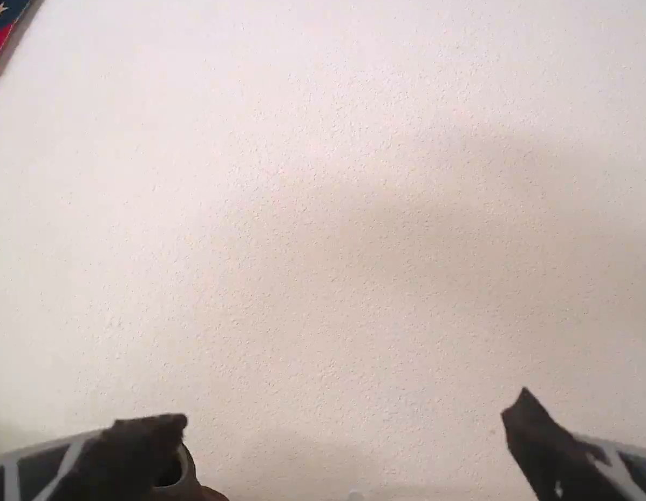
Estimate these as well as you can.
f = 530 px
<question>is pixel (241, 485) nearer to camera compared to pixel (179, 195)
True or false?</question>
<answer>True.</answer>
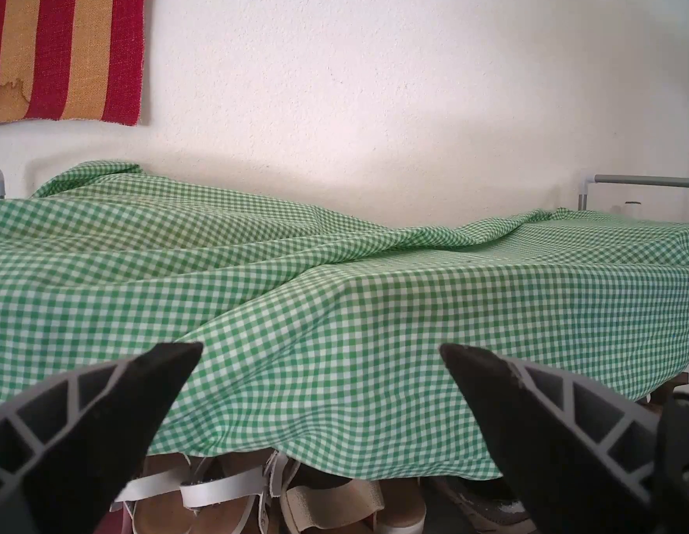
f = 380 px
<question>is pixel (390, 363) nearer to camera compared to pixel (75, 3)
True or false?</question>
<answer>True.</answer>
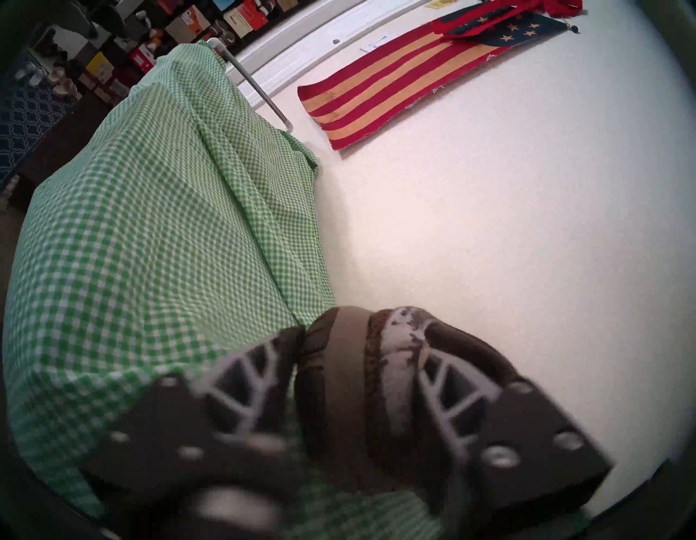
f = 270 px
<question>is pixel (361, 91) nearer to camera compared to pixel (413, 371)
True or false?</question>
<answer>False.</answer>
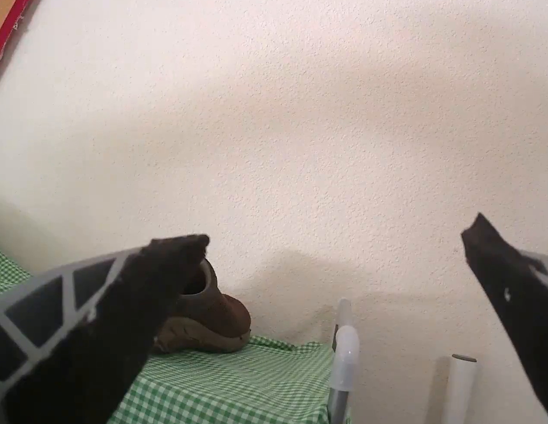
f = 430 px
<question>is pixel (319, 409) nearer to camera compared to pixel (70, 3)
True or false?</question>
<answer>True.</answer>
